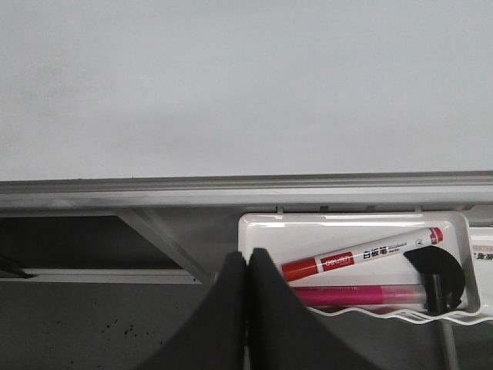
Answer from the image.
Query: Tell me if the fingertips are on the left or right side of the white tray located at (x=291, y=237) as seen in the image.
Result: left
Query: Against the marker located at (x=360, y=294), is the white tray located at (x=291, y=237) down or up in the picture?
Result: up
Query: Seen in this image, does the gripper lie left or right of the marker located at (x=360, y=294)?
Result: left
